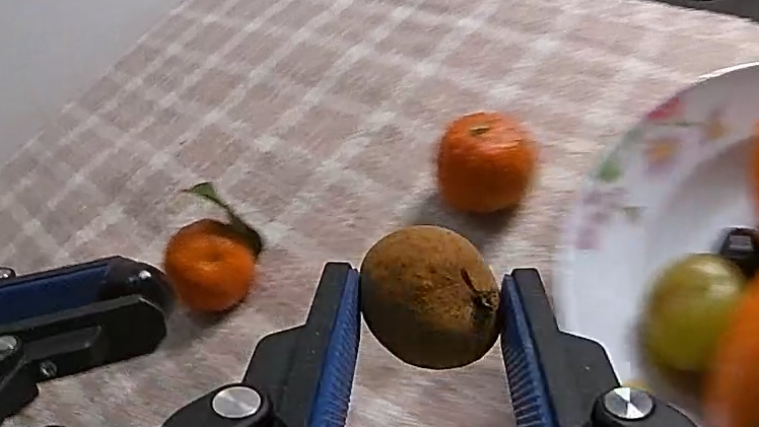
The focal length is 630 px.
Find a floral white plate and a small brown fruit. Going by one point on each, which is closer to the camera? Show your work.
Floral white plate: pixel (675, 179), depth ≈ 20.6 cm
Small brown fruit: pixel (427, 284), depth ≈ 11.5 cm
Compare the depths: 11.5 < 20.6
Closer: small brown fruit
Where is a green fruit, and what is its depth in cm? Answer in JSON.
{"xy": [692, 298], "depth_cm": 15.4}
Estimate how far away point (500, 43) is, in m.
0.324
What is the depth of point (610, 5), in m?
0.327
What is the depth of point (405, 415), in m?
0.188
